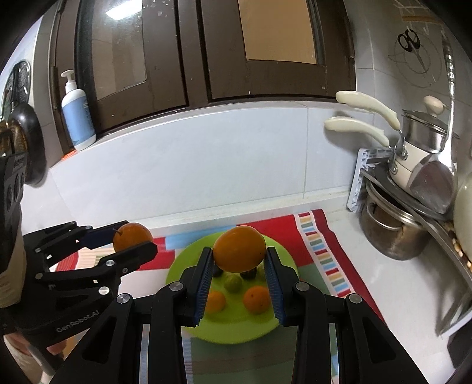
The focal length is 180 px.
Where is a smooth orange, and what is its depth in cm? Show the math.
Pixel: (239, 252)
Edge pixels: (231, 229), (247, 270)
Size in the image = sqrt((247 - 231)^2 + (270 - 229)^2) = 44 px
Real size: about 2.8 cm
Depth = focal length * real size / size in the image = 180 * 2.8 / 44 = 11.5 cm
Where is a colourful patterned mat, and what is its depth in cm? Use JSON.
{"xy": [324, 260], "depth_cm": 29.5}
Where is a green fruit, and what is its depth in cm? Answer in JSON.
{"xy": [232, 284], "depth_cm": 25.9}
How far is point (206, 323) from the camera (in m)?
0.214
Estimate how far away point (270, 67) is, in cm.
28.3
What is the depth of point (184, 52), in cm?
24.6
